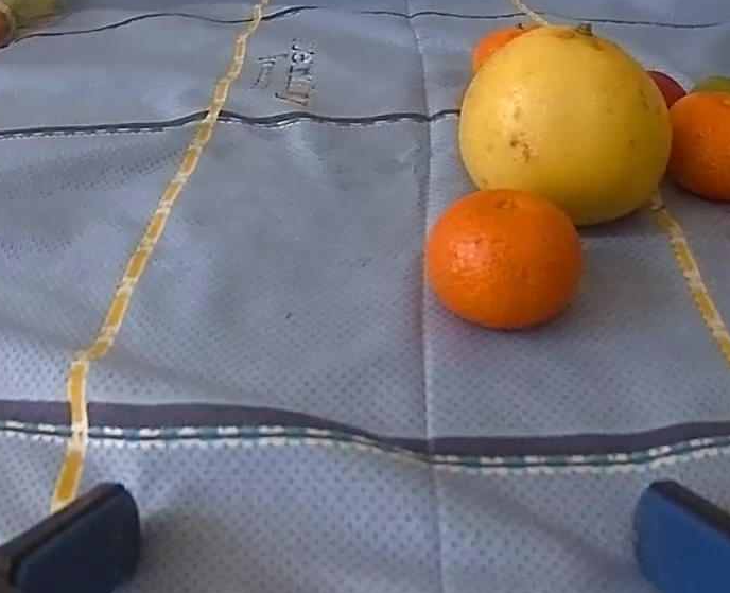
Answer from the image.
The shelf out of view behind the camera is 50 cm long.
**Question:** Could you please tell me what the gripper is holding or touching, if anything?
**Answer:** The gripper isn't holding anything; its jaws are open and empty.

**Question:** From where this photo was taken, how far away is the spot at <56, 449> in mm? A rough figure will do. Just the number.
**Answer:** 167

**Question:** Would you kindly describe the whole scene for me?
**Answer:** Several pieces of fruit rest on a grayish-blue cloth with yellow and dark stripes. A large yellow fruit sits among smaller orange ones toward the right, with more fruit partly visible behind. Two dark blue gripper jaws show at the bottom corners.

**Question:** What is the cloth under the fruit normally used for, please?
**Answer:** Covering and protecting a surface

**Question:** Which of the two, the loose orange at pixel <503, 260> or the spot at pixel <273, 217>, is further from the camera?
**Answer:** spot at pixel <273, 217>

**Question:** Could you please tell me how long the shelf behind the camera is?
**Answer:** The shelf behind the camera is 50 cm long.

